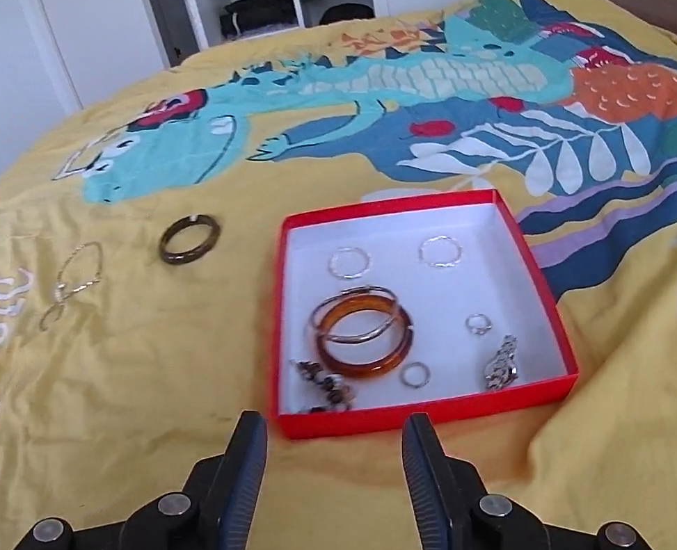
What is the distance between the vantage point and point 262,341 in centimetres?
34.2

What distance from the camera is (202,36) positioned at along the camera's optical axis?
4.666 feet

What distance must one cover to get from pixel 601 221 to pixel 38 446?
573mm

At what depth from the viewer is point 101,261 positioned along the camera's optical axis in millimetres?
479

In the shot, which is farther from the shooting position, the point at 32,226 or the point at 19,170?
the point at 19,170

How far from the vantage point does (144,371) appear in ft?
1.118

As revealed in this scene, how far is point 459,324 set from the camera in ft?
1.072

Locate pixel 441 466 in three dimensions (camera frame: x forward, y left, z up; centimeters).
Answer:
(8.7, -2.3, -4.2)

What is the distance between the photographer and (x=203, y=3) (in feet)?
4.554

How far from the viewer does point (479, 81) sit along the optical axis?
0.664m

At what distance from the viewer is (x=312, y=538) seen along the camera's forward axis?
220mm

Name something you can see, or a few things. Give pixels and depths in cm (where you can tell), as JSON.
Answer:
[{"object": "thin metal bangle", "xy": [356, 313]}, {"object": "amber bangle", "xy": [365, 354]}, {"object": "silver charm", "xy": [499, 366], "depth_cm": 27.9}, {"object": "yellow dinosaur bedspread", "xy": [158, 396], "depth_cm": 31.7}, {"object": "red tray", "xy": [463, 283], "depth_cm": 35.5}]

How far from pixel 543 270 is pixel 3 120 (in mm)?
2420

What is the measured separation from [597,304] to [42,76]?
276.2 centimetres

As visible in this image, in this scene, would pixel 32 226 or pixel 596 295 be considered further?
pixel 32 226

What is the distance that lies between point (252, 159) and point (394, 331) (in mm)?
360

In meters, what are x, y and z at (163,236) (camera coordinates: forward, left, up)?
(0.482, 0.208, 0.049)

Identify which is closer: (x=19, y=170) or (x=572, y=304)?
(x=572, y=304)
